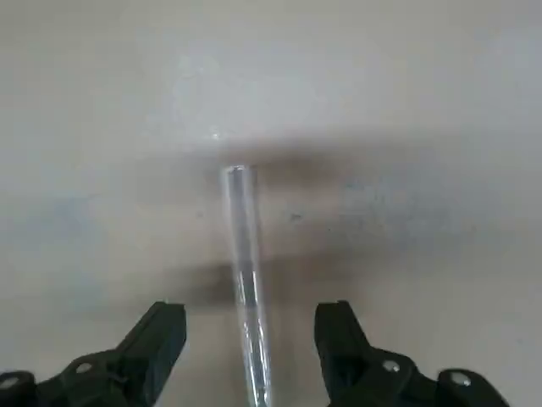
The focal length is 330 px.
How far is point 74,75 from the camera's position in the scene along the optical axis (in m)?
0.193

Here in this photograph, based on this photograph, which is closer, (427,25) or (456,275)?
(427,25)

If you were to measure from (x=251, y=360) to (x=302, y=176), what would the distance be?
13.3cm

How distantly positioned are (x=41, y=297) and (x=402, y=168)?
253mm

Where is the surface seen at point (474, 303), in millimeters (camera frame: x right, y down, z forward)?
(135, 64, 218)

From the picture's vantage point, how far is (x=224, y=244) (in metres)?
0.212

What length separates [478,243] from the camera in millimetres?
210

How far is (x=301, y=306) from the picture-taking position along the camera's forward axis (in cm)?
22.0

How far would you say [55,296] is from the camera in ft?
0.725

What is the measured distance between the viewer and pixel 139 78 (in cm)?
19.3

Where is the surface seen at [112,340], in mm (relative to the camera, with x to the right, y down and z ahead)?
(-113, 93, 227)

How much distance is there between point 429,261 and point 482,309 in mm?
51

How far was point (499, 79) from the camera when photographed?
190 mm

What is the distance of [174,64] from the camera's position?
0.191 metres

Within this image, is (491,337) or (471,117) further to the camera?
(491,337)

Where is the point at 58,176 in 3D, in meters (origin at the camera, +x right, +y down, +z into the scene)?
(-0.135, -0.019, 0.205)

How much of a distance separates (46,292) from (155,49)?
175mm

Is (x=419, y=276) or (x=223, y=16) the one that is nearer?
(x=223, y=16)

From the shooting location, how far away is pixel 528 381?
22.8 centimetres

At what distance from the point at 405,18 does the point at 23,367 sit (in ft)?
1.115
